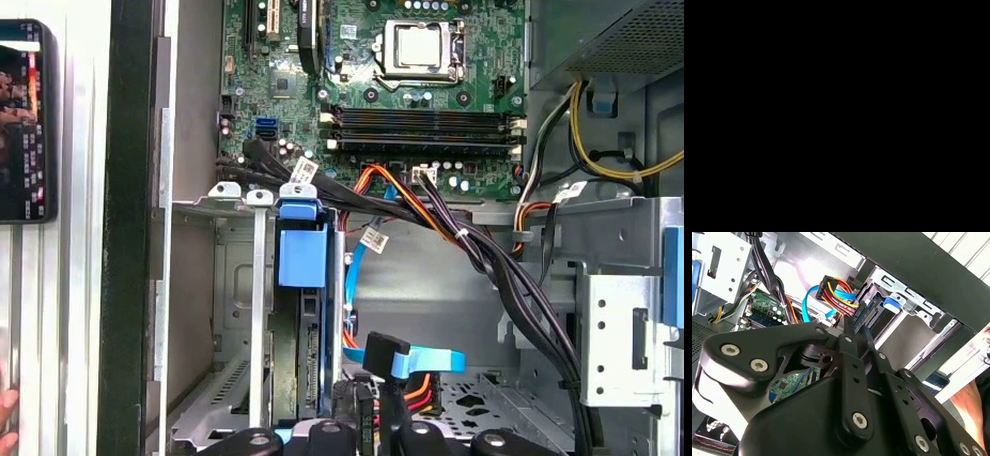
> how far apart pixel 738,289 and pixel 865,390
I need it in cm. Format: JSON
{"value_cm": 15.8}
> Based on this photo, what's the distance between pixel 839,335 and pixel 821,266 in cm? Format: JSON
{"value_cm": 22.9}
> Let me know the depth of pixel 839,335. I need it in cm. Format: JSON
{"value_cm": 12.2}
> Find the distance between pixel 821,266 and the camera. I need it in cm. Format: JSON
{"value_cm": 31.2}
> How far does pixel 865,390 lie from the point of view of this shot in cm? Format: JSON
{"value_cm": 7.9}
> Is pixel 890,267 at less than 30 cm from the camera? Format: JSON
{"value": true}
